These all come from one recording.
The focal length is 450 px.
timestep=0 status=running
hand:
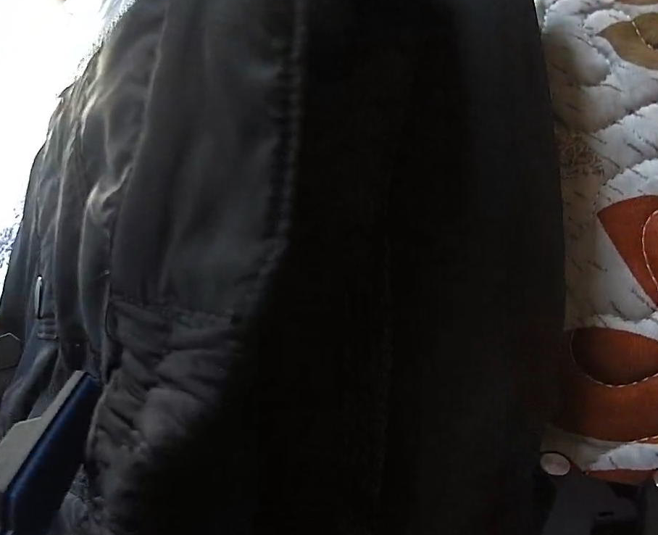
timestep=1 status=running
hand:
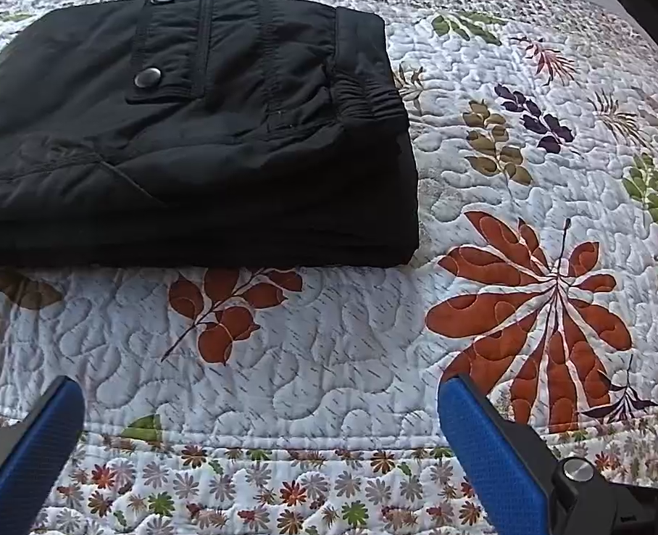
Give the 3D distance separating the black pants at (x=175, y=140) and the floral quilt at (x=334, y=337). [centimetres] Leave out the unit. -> 14.2
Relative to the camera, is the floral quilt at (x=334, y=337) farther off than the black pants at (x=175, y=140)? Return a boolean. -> True
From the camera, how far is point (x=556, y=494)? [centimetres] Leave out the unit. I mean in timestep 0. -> 7.0
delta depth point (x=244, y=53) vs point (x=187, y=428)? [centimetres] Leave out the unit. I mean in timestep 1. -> 3.8
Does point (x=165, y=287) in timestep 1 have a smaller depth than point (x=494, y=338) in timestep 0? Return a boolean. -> False
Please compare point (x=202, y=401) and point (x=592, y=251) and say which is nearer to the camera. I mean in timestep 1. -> point (x=202, y=401)
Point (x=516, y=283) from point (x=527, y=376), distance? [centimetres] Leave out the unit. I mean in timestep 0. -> 2.1
